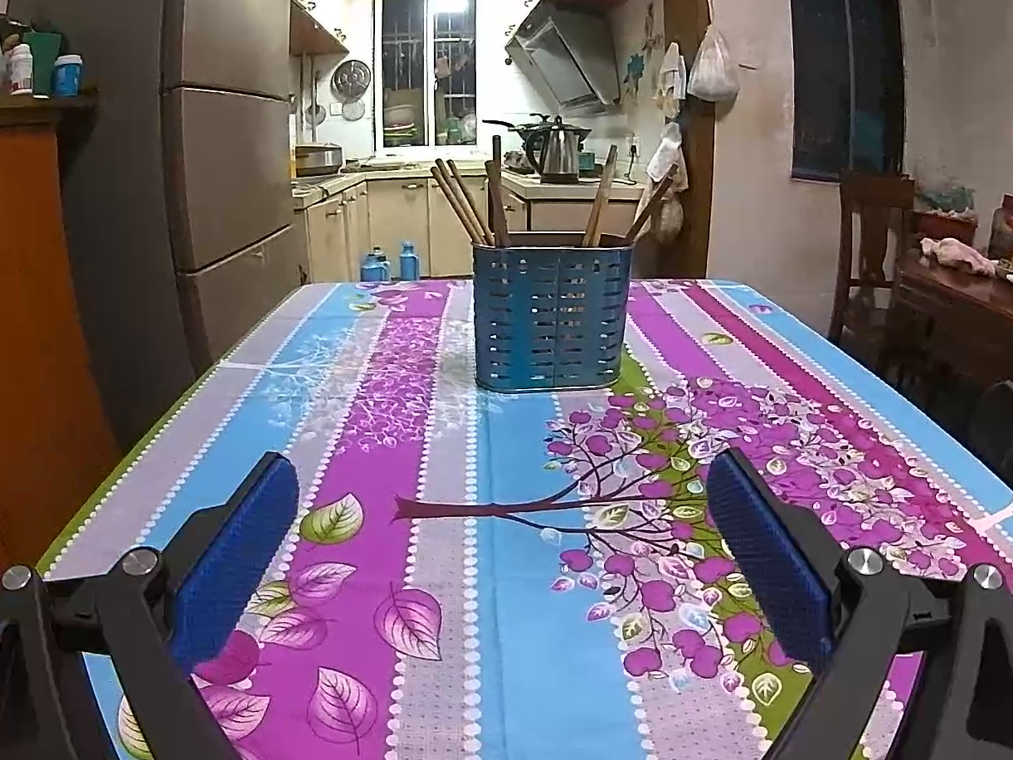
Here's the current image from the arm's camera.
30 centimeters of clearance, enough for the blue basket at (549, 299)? Yes
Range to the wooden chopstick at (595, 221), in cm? 51.0 centimeters.
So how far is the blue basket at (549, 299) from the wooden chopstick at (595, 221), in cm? I get 10.3 centimeters.
